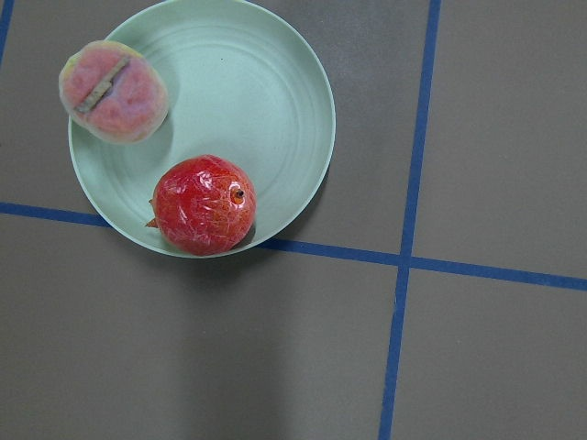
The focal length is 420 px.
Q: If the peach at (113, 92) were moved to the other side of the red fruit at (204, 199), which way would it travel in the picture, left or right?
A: right
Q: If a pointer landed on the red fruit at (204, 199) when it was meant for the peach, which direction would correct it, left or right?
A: left
